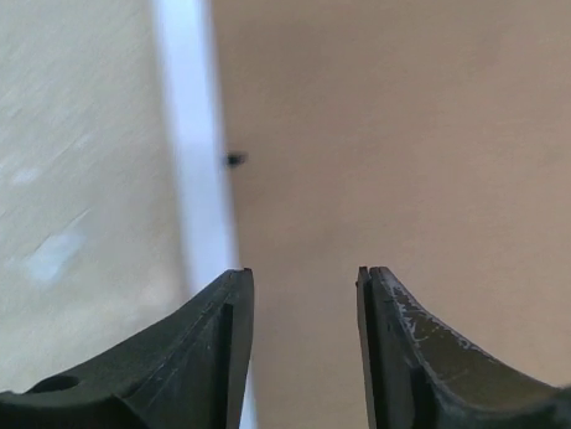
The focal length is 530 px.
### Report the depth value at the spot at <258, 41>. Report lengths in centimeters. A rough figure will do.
That's 19 centimeters.

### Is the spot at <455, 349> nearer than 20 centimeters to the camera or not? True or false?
True.

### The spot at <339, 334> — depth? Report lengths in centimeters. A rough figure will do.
It's 22 centimeters away.

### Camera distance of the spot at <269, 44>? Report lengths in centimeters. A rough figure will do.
Its depth is about 19 centimeters.

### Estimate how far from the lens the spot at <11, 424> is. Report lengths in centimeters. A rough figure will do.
The depth is 5 centimeters.

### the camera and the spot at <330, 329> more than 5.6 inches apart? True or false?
True.

